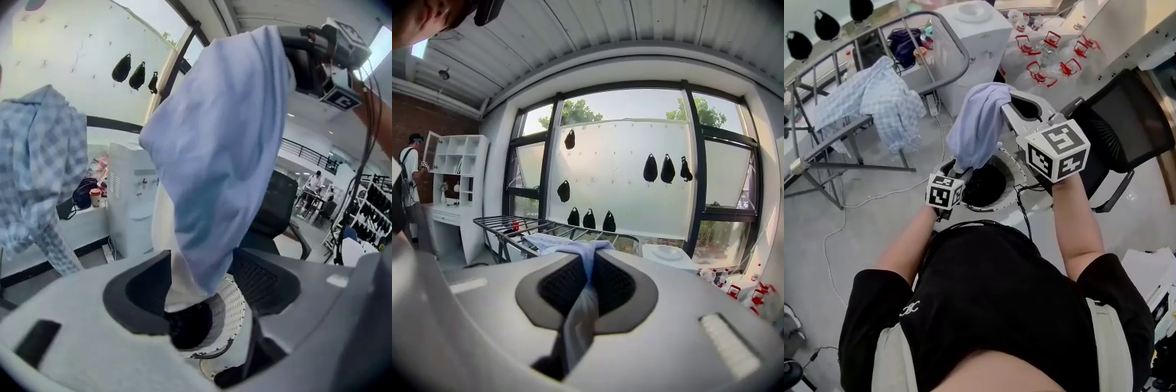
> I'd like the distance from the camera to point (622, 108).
1084 millimetres
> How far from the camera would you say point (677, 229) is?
927 millimetres
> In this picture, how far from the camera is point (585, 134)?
1255 millimetres
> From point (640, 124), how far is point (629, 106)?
269 millimetres
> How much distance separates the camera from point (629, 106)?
1049 millimetres
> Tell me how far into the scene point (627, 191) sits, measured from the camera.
1107 millimetres
